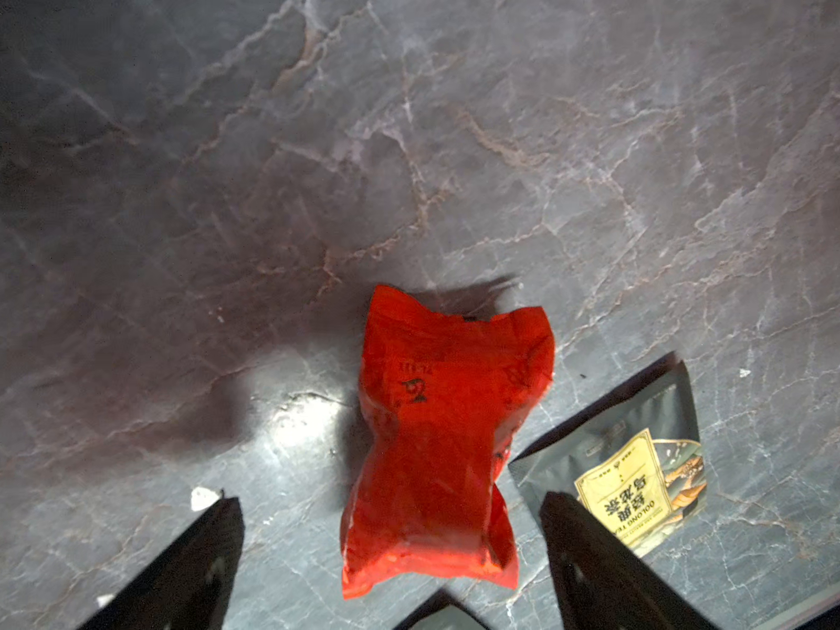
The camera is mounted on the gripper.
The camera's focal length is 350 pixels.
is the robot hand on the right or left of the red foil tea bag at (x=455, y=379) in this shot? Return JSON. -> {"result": "left"}
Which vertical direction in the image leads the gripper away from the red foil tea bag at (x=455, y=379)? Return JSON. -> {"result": "down"}
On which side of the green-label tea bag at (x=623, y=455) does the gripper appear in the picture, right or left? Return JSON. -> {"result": "left"}
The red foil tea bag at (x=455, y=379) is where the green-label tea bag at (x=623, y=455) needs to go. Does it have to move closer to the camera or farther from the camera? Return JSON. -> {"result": "closer"}
